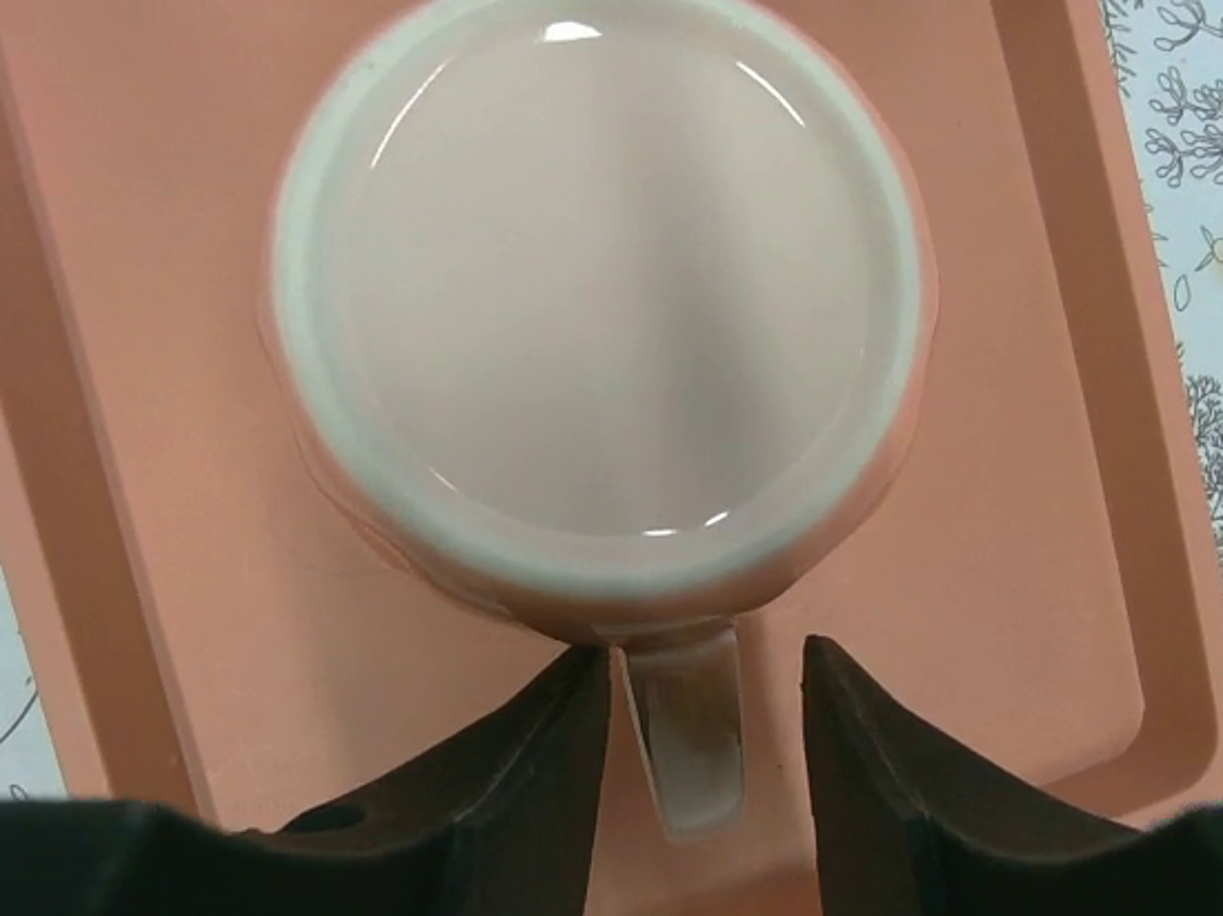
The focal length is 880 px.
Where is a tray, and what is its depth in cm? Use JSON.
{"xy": [239, 665], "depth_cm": 17.5}
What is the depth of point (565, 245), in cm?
9.9
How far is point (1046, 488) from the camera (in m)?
0.201
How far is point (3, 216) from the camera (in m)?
0.162
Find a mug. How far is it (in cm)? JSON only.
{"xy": [601, 287], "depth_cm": 10.0}
